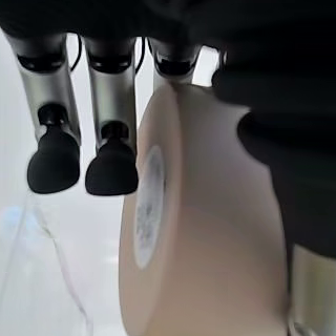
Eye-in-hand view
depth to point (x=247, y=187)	0.09m.
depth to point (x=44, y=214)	0.57m.
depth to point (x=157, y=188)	0.11m.
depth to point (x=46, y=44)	0.11m.
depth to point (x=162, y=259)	0.09m.
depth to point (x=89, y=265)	0.58m.
